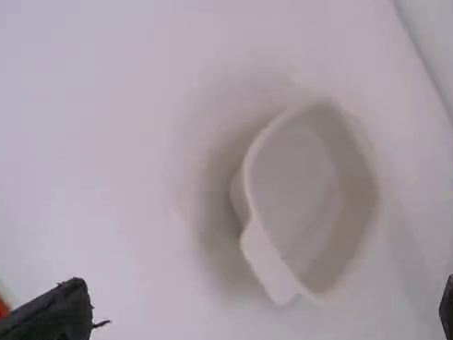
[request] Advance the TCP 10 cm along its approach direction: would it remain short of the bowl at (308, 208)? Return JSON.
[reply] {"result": true}
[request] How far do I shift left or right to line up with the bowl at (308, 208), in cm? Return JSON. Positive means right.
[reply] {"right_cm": 4.1}
